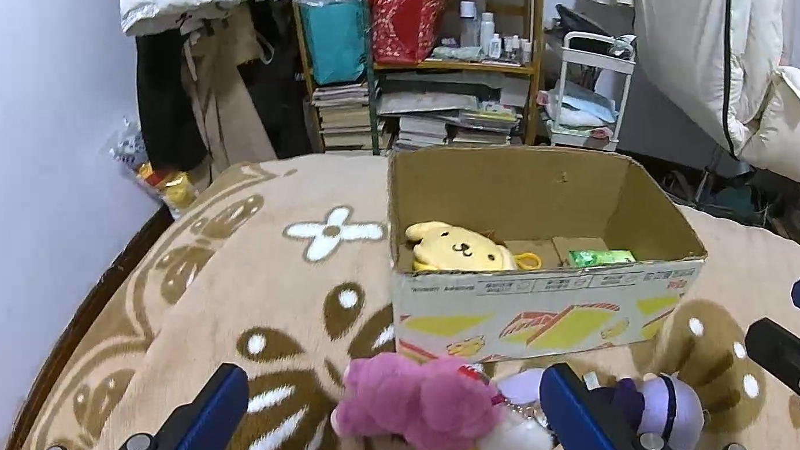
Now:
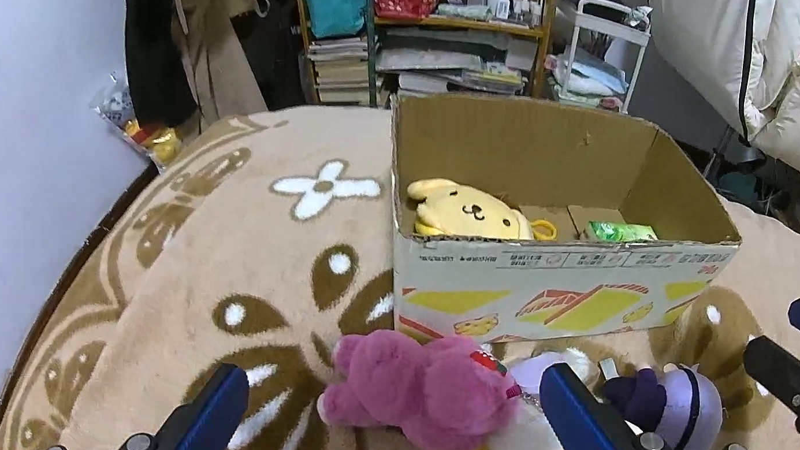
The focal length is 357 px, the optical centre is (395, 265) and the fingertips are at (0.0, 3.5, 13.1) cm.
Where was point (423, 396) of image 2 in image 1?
[420, 406]
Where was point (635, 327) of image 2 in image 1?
[616, 342]
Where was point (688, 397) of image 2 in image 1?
[664, 401]
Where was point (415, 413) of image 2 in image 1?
[414, 421]
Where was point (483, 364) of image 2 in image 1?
[468, 375]
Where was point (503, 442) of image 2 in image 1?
[492, 444]
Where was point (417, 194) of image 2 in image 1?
[414, 237]
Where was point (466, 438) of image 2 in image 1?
[458, 441]
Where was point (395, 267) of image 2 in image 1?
[393, 300]
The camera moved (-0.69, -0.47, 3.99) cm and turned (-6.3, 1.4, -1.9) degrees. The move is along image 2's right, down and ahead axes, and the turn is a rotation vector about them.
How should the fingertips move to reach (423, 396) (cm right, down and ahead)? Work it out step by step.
Match in image 1: (420, 406)
Lens distortion: too large to triangulate
Depth ~ 18.0 cm
Right of the camera ~ 1.5 cm
Down from the camera ~ 7.0 cm
From the fingertips = (right, down, depth) - fingertips = (1.5, 7.0, 18.0) - (0.0, 3.5, 13.1) = (1.5, 3.5, 4.9) cm
Would closing now pinch that exact spot? no
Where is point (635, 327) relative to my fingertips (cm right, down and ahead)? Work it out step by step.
Match in image 1: (616, 342)
Lens distortion: too large to triangulate
Depth ~ 23.6 cm
Right of the camera ~ 19.3 cm
Down from the camera ~ 5.0 cm
From the fingertips = (right, down, depth) - fingertips = (19.3, 5.0, 23.6) - (0.0, 3.5, 13.1) = (19.3, 1.5, 10.5) cm
Would closing now pinch that exact spot? no
